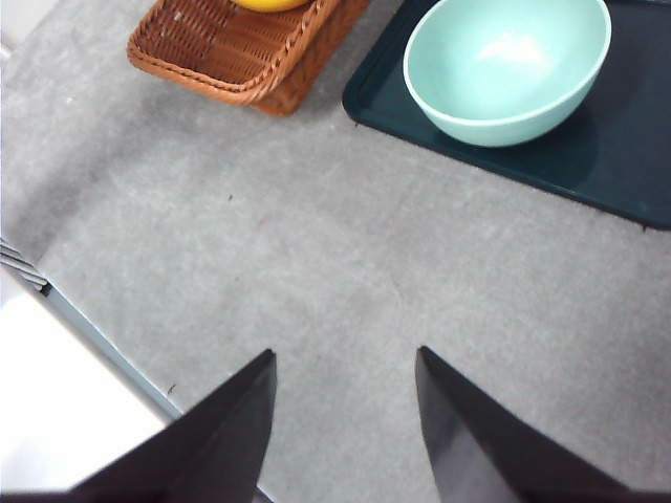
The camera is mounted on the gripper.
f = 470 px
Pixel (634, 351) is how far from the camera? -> 25.4 centimeters.
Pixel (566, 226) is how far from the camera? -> 29.3 centimeters.
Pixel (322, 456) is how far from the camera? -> 29.1 centimeters.
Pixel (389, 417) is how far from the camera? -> 28.6 centimeters.
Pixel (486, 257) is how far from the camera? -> 30.4 centimeters.
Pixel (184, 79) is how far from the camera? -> 38.5 centimeters.
